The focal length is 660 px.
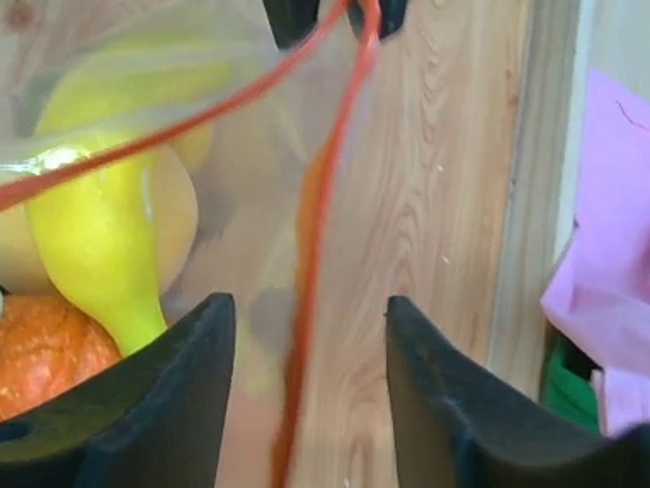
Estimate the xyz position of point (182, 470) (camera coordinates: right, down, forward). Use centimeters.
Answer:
(-2.1, 3.3, 9.7)

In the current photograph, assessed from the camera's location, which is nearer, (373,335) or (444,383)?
(444,383)

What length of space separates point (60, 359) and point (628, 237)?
48.5 centimetres

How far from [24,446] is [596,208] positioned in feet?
1.72

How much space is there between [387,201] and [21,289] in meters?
0.29

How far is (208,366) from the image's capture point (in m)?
0.12

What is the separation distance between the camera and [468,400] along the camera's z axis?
0.287 ft

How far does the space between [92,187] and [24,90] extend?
20.5 cm

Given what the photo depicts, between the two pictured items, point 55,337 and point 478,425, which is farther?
point 55,337

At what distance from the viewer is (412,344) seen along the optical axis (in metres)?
0.11

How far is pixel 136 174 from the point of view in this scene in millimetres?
180

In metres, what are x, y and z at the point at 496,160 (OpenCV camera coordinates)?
(0.129, -0.063, 0.494)

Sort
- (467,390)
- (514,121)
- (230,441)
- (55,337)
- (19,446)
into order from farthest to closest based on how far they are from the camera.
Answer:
1. (514,121)
2. (230,441)
3. (55,337)
4. (467,390)
5. (19,446)

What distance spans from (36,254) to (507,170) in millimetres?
388

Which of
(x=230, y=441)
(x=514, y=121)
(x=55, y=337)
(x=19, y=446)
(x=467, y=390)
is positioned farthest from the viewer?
(x=514, y=121)

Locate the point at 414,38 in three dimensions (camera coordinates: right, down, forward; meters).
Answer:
(0.063, -0.145, 0.462)

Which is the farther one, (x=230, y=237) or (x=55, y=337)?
(x=230, y=237)

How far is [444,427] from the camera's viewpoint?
0.08 meters

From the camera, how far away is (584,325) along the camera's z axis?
1.287 feet

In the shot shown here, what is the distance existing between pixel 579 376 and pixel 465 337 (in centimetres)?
9.4

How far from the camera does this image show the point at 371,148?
1.448 feet

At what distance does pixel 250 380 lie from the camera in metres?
0.39

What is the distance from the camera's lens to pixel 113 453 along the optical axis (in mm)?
67
